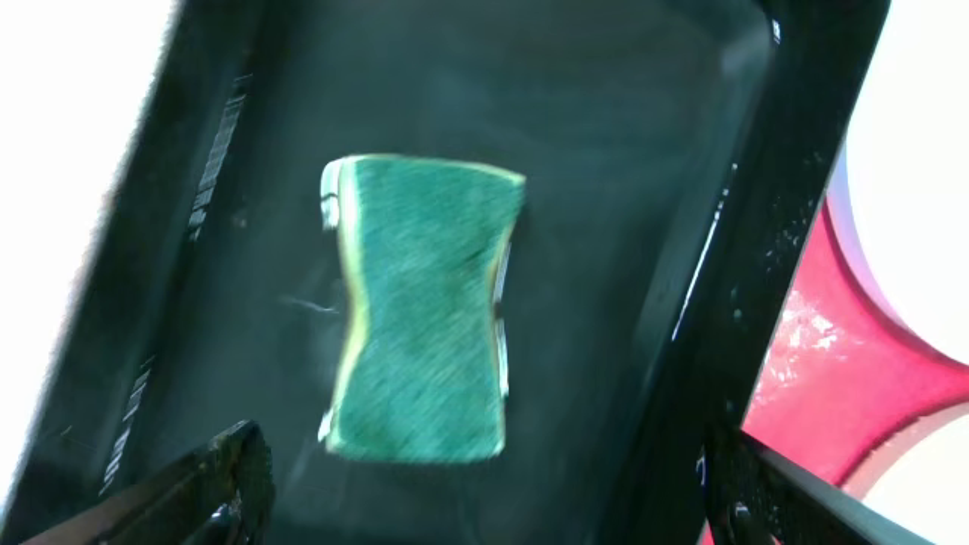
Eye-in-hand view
**Question:** Horizontal and vertical move so the jaws point at the green sponge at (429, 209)?
**Answer:** Left by 1.5 cm and up by 2.7 cm.

**Question:** What does the arm have to do, in the gripper's frame, to bring its fingertips to the black tray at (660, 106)?
**Answer:** Right by 6.5 cm, up by 4.8 cm and forward by 11.9 cm.

**Question:** depth of the green sponge
**Answer:** 14.1 cm.

